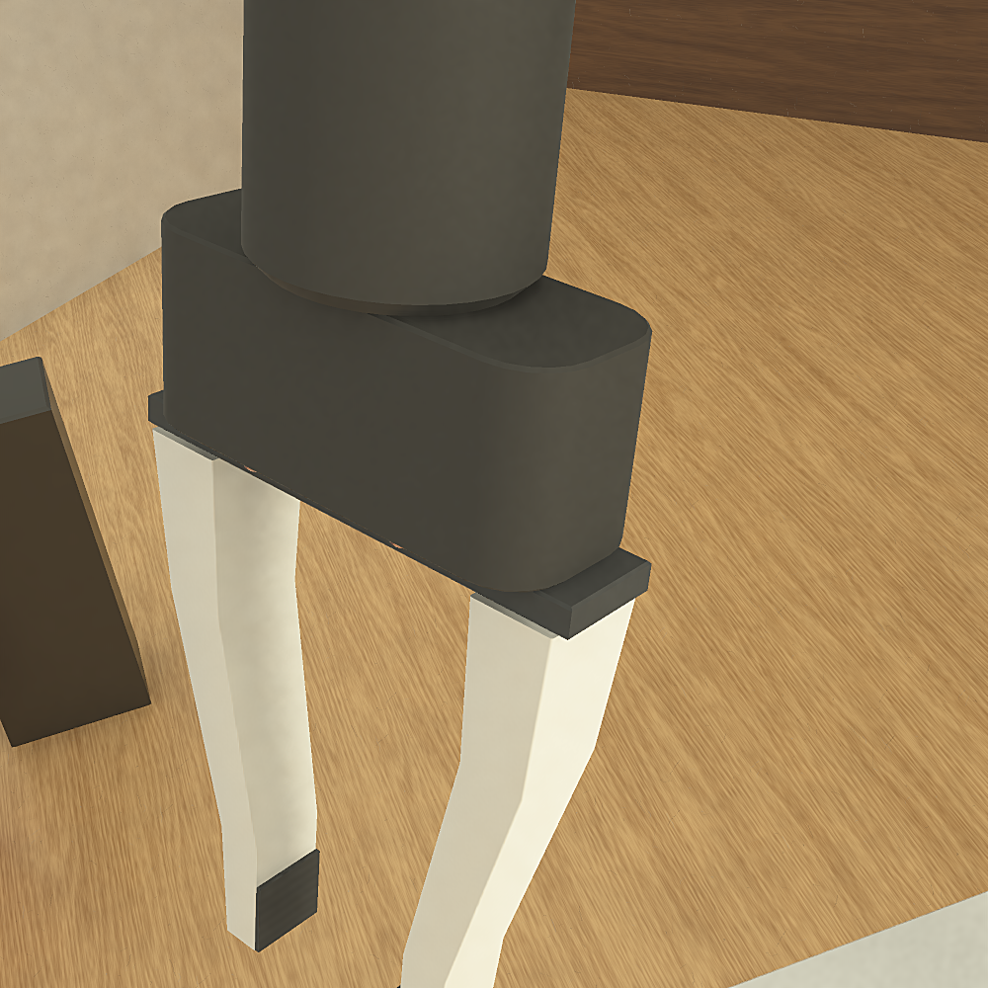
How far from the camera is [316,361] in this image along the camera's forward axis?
24.4cm

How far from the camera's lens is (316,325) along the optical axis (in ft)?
0.793

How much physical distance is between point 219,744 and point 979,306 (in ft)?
7.577

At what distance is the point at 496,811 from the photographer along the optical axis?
262mm

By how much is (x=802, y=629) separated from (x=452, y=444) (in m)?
1.699

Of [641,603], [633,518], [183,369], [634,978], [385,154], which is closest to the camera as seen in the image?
[385,154]

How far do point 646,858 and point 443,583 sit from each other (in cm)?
54.7

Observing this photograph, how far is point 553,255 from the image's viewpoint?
9.155 ft

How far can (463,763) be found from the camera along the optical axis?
0.263m

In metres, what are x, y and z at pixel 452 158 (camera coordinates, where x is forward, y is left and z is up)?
(0.219, 0.006, 0.047)

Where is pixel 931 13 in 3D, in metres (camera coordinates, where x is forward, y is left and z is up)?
(2.870, -0.795, 0.874)

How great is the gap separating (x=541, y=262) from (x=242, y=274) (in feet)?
0.156

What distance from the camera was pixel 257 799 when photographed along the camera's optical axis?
1.028 feet

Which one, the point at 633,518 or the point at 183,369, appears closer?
the point at 183,369

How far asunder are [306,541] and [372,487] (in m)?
1.936

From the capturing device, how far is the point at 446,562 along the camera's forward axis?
240mm

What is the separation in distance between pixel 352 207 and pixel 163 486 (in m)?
0.090

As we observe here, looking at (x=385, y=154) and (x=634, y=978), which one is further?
(x=634, y=978)

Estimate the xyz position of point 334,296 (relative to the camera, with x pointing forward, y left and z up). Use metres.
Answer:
(0.229, 0.023, 0.029)

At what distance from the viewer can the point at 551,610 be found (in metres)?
0.238

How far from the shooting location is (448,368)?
22.7 centimetres

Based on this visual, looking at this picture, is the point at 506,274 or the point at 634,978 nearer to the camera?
the point at 506,274

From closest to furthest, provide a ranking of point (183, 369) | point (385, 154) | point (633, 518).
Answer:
point (385, 154), point (183, 369), point (633, 518)
